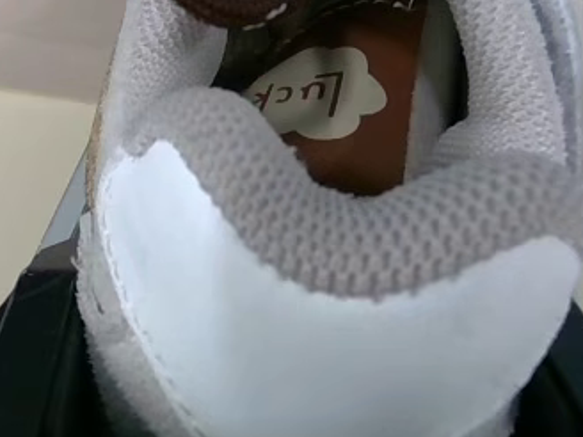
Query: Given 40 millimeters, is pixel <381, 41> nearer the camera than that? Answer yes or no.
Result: No
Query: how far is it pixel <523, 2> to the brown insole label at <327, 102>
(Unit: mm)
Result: 25 millimeters
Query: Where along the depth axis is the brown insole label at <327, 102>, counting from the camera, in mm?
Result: 88 millimeters
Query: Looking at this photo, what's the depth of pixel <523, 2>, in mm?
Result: 75 millimeters
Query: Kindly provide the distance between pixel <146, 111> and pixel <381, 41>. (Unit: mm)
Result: 36 millimeters
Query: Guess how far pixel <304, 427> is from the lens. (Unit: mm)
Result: 58 millimeters
